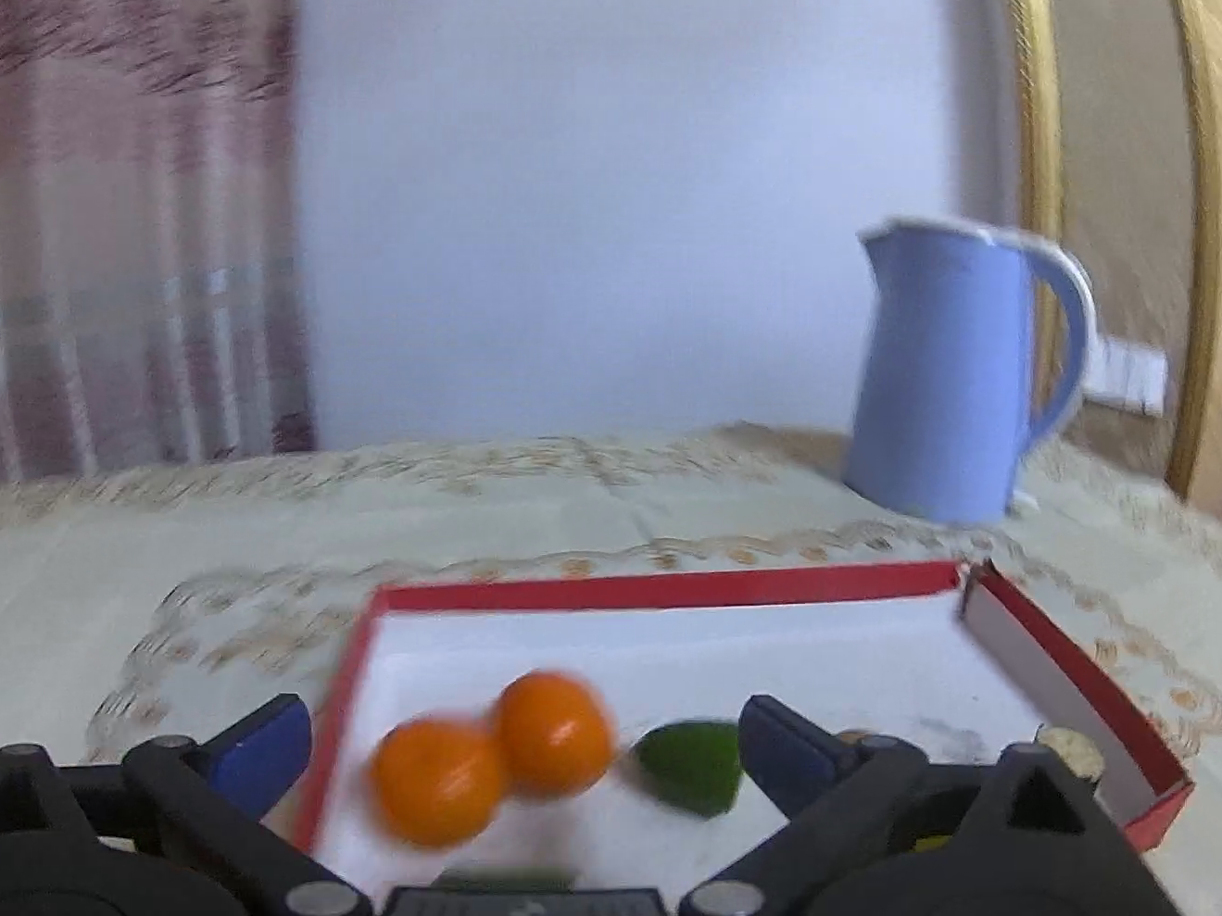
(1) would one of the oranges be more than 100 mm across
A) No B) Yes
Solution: A
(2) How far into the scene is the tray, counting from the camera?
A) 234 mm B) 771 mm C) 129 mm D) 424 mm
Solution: A
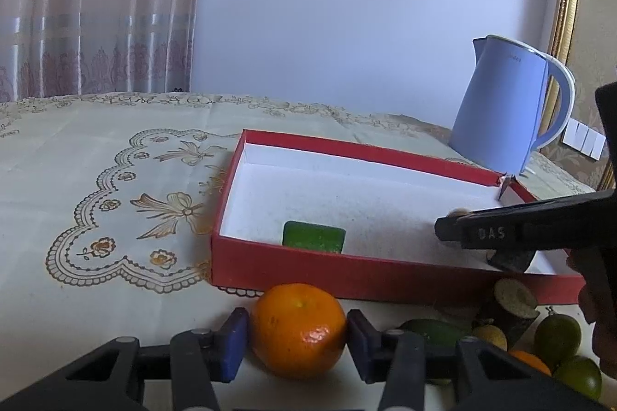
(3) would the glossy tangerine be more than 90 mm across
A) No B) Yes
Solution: A
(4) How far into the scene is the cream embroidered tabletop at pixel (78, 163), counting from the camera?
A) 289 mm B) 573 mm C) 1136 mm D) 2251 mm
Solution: A
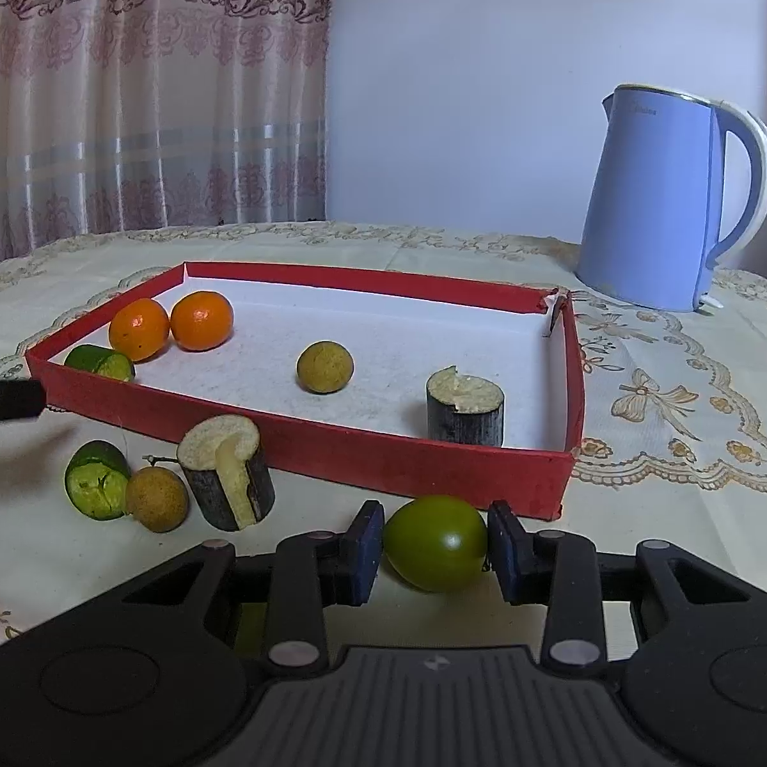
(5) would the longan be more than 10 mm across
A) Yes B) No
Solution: A
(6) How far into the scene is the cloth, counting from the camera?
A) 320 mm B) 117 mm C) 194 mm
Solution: C
